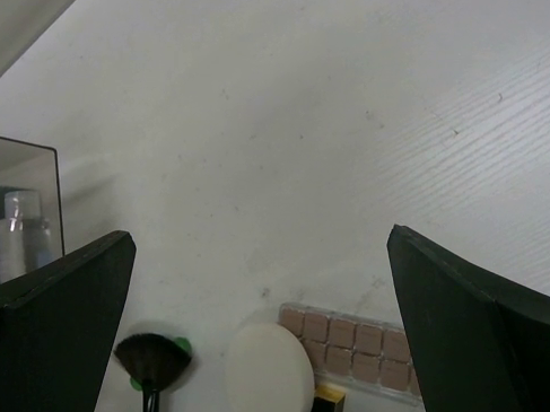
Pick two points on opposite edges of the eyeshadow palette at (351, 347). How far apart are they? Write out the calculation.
Physical span ≈ 5.1 cm
Edge pixels: (342, 383), (360, 318)
Span in the image = sqrt((360 - 342)^2 + (383 - 318)^2) = 67 px
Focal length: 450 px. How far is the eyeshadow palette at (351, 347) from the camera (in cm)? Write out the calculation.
Distance from the camera = focal length * physical span / span in the image = 450 * 5.1 / 67 = 34.3 cm
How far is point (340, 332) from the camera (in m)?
0.337
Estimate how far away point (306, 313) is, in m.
0.352
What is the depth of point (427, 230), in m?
0.326
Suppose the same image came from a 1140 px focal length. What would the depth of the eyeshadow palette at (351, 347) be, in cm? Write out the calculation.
Distance from the camera = focal length * physical span / span in the image = 1140 * 5.1 / 67 = 86.8 cm
